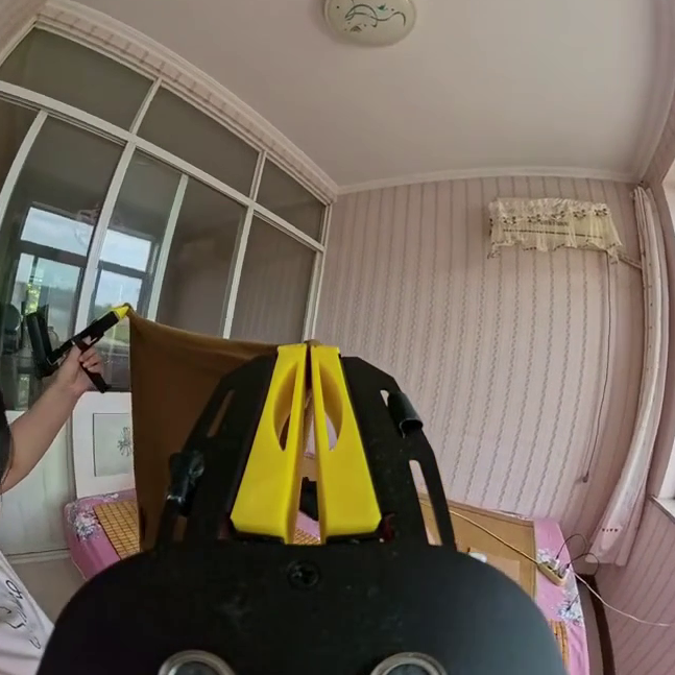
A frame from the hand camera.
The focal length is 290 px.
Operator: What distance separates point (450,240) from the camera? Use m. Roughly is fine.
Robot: 2.4 m.
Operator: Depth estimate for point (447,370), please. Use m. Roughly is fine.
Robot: 2.3 m.
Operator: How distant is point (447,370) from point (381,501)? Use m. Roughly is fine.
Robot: 2.4 m.
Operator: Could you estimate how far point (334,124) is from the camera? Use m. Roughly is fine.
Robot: 2.0 m.
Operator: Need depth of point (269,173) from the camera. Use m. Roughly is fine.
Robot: 2.3 m.
